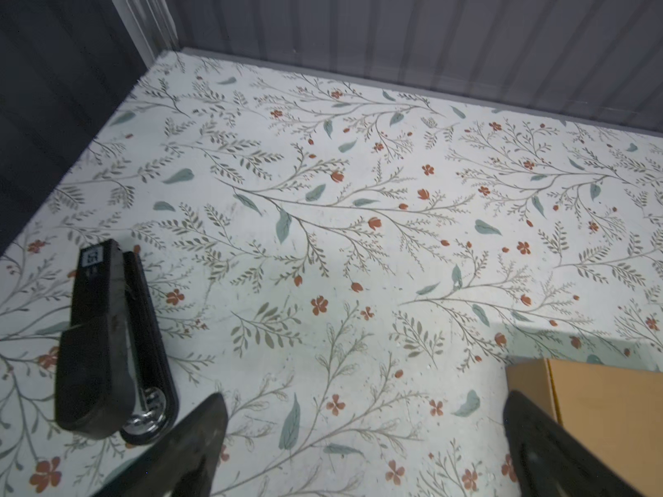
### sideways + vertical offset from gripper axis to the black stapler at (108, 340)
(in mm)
left by 160 and down by 39

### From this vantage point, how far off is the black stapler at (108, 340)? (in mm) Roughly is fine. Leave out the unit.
176

